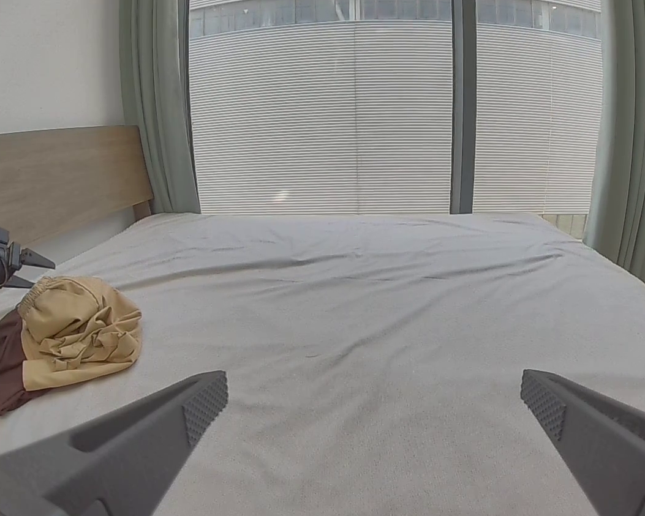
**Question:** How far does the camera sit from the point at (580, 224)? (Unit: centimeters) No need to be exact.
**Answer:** 130 centimeters.

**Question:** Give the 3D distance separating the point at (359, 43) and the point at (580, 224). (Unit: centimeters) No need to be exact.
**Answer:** 146 centimeters.

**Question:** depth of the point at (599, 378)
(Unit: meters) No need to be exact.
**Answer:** 0.39 meters.

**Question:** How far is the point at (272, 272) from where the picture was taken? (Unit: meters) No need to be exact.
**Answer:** 0.92 meters.

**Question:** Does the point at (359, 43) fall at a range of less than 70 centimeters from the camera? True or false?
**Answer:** False.

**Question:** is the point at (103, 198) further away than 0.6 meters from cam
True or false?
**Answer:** True.

